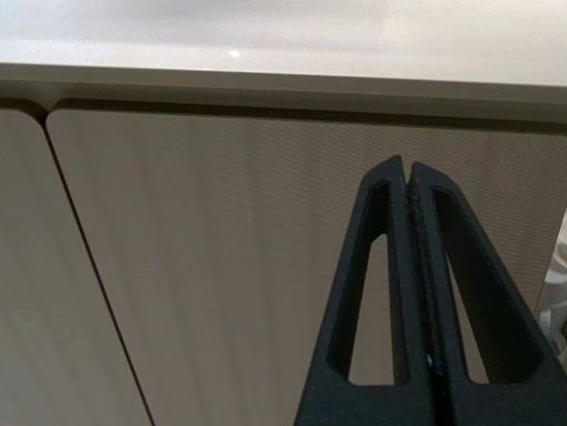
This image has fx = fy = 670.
1. distance camera the spot at pixel (174, 401)
(in centimeters) Number only.
79
2. How far apart, point to point, are the spot at pixel (174, 401) and the spot at pixel (0, 190)? (in centimeters) Number only.
33
3. Depth to the spot at pixel (0, 190), please. (in centimeters) Number only.
59
4. How much distance separates the camera from the spot at pixel (129, 245)? (in centimeters) Number only.
61
5. distance from camera to the spot at pixel (116, 366)? (in centimeters) Number only.
75
